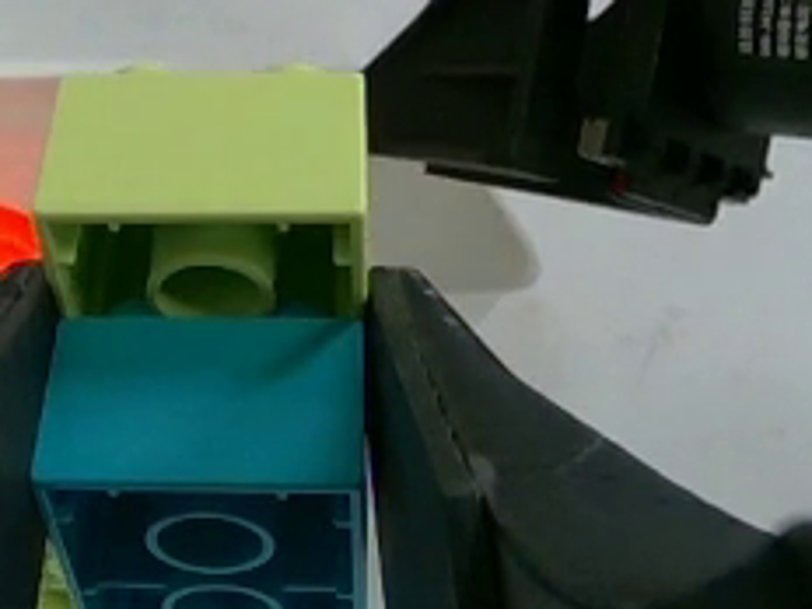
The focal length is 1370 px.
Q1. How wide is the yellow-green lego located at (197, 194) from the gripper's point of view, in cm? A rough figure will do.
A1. 3

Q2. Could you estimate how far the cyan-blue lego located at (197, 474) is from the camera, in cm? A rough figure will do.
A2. 13

